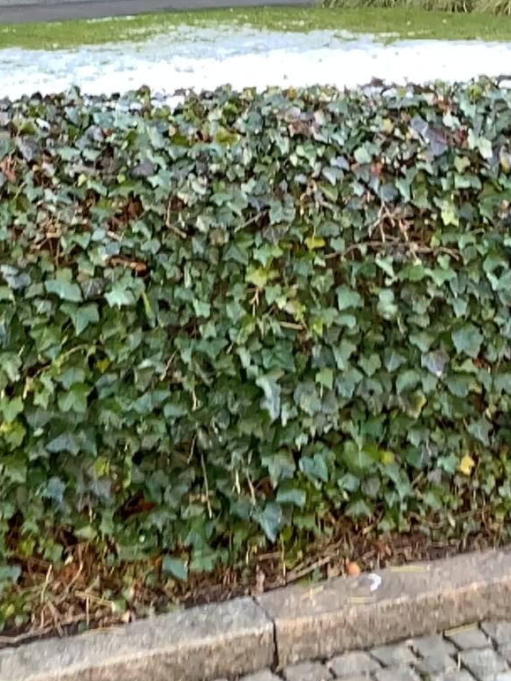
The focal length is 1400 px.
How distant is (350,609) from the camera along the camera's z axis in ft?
11.1

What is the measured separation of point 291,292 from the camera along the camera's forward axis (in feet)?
11.2

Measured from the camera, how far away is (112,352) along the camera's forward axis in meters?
3.25

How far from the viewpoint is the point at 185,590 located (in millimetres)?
3409

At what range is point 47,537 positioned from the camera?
328cm

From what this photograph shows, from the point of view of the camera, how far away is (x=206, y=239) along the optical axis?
3.34 metres

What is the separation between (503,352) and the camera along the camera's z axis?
3694mm

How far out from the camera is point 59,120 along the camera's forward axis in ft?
11.2

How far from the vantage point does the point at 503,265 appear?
3.69m
